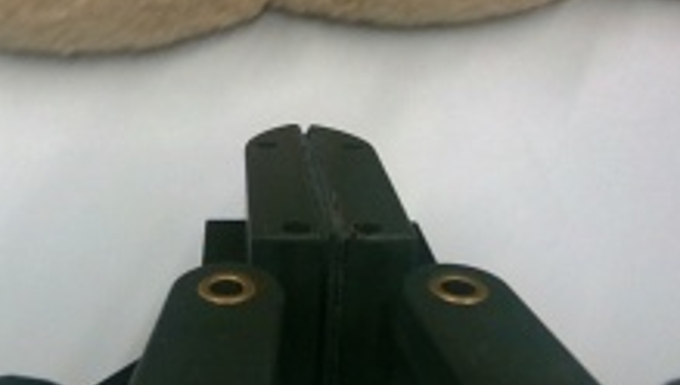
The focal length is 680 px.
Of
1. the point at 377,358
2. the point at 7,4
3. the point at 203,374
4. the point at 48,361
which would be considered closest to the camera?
the point at 203,374

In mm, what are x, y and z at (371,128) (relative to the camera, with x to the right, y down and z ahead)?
(7, -15, 162)

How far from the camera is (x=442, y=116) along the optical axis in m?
0.165

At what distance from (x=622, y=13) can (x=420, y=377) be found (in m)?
0.146

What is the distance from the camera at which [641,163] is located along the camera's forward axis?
162 mm

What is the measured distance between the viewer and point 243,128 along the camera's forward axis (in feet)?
0.522

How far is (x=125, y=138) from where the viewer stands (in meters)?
0.155

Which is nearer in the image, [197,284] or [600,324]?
[197,284]

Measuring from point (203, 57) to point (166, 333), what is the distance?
4.51 inches

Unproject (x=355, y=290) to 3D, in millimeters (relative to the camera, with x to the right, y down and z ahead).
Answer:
(2, 12, 85)

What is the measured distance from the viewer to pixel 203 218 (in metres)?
0.145

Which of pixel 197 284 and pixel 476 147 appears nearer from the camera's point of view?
pixel 197 284

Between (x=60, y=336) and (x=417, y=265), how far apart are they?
81 millimetres

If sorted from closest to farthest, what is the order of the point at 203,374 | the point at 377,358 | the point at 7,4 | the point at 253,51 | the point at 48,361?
the point at 203,374, the point at 377,358, the point at 48,361, the point at 7,4, the point at 253,51

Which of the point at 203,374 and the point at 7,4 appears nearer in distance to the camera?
the point at 203,374

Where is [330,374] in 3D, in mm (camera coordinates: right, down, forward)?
(-1, 24, 87)

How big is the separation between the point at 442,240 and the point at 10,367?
0.092 meters

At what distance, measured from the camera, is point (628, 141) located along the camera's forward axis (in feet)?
0.540

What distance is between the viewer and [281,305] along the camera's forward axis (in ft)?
0.244

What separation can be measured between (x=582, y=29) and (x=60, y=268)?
0.142m

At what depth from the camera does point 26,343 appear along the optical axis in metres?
0.127

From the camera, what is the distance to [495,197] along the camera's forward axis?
6.06 inches

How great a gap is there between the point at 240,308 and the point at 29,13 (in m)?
0.114
